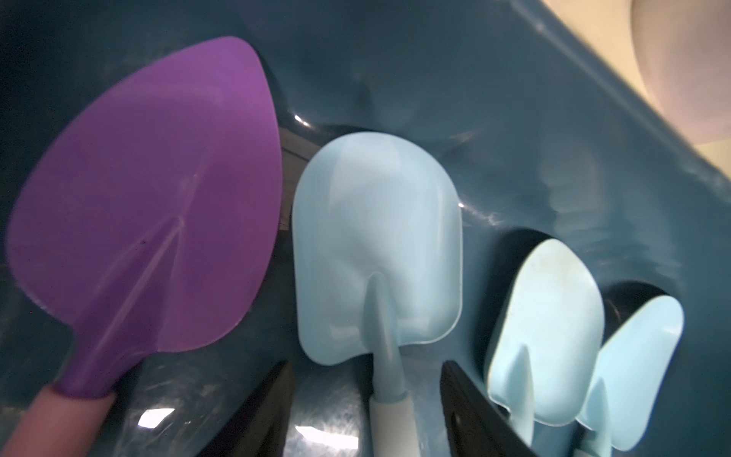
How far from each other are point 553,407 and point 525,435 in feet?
0.10

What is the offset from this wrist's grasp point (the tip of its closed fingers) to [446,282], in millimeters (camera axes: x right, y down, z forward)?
(34, -29, 14)

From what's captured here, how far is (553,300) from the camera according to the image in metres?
0.14

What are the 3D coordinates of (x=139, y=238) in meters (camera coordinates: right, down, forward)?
(-0.072, 0.003, 0.081)

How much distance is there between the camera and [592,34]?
0.12 m

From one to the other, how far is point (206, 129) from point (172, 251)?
0.04 metres

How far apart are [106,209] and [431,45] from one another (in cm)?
10.6

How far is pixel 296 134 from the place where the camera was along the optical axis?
0.331 ft

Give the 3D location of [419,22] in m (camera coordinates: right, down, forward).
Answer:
(0.013, -0.047, 0.062)

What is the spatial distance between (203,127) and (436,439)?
0.16m

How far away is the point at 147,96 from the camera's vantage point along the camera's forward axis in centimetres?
7.9

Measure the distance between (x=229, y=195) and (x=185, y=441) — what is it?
0.276 ft

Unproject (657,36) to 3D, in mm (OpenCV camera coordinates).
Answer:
(139, -85, 121)

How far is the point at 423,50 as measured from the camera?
68 mm

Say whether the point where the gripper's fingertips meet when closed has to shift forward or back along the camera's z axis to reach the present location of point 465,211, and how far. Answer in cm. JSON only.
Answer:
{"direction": "forward", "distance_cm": 3.2}

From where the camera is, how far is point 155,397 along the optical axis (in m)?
0.09

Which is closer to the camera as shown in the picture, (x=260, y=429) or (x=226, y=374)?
(x=260, y=429)

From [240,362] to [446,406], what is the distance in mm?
77

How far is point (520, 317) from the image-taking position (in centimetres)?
13.0

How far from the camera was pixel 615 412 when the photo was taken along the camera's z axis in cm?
15.5

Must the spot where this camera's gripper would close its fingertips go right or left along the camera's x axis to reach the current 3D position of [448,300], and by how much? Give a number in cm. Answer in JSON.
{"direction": "right", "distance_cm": 3.5}

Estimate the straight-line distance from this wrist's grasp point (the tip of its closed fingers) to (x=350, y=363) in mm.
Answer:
13

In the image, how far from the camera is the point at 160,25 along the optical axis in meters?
0.08
